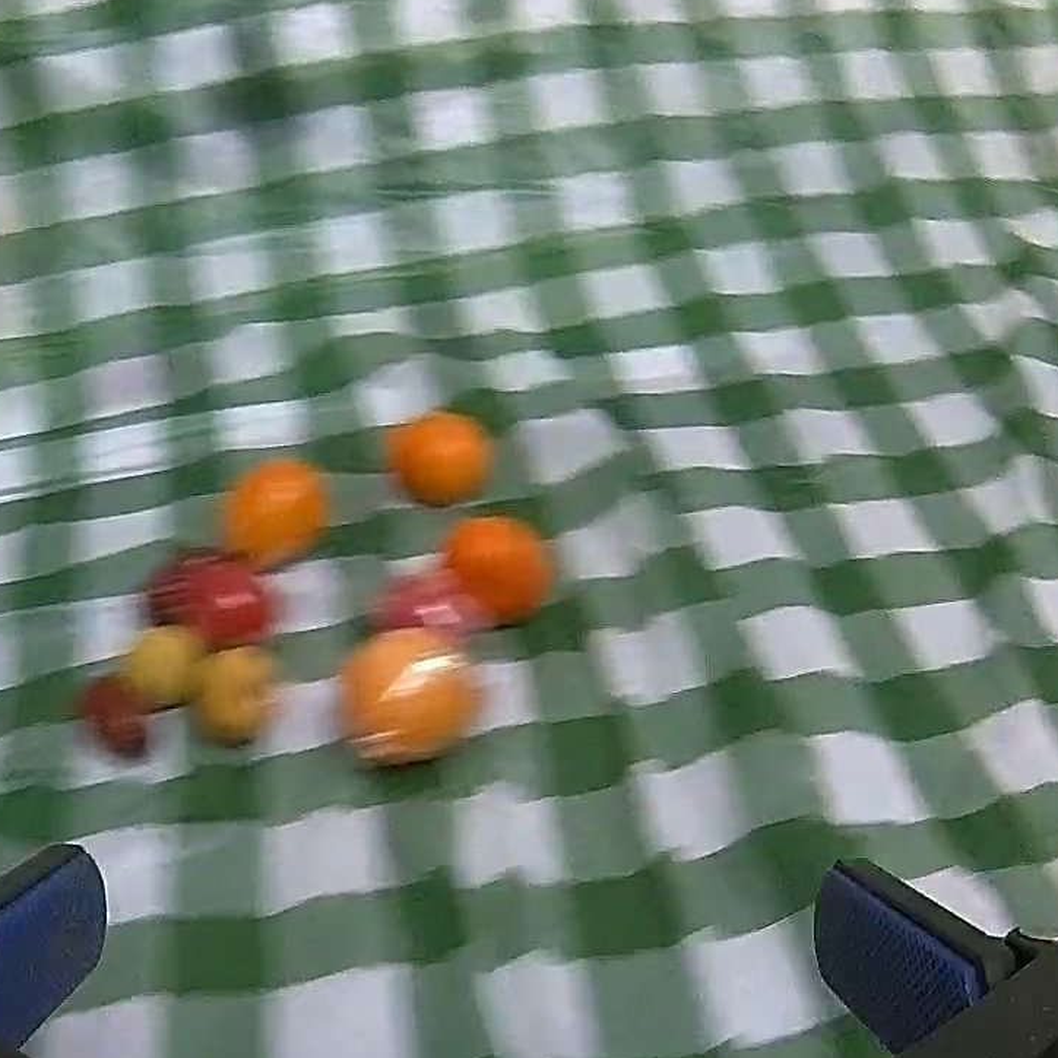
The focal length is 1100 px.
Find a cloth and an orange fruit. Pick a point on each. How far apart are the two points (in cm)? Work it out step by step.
Cloth: at (921, 123), depth ≈ 51.5 cm
Orange fruit: at (499, 558), depth ≈ 34.4 cm
Offset in the image plane ≈ 34.1 cm
Depth offset = 51.5 − 34.4 = 17.1 cm
Total distance = √(offset in the image plane² + depth offset²) = √(34.1² + 17.1²) = 38.1 cm
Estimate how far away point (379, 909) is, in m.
0.268
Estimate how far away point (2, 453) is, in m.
0.453
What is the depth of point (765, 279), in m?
0.489
